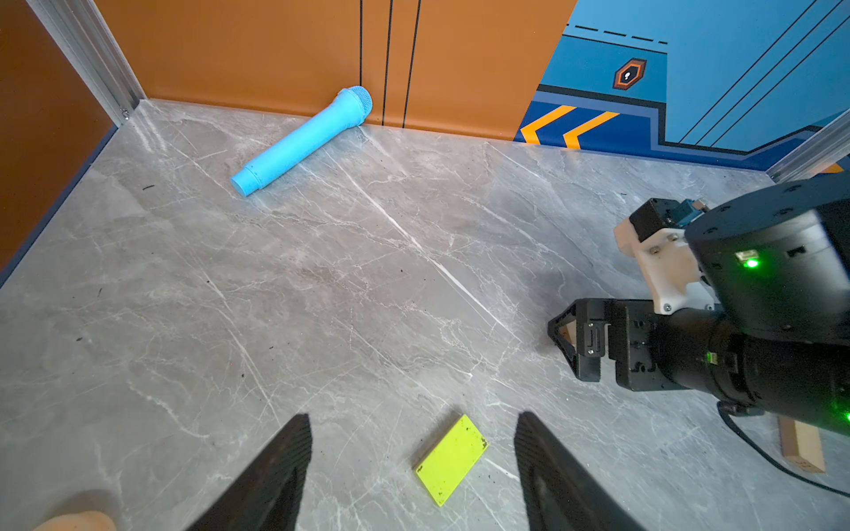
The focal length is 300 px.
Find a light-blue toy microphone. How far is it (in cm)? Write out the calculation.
Location: (349, 109)
Opposite edges: (240, 193), (368, 93)
Size in the image = sqrt((368 - 240)^2 + (193 - 93)^2) = 162 px
Physical size ≈ 22.7 cm
Depth = focal length * physical size / size in the image = 300 * 22.7 / 162 = 42.0 cm
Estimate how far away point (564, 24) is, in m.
0.405
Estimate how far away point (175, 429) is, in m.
0.238
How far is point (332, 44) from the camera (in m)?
0.411
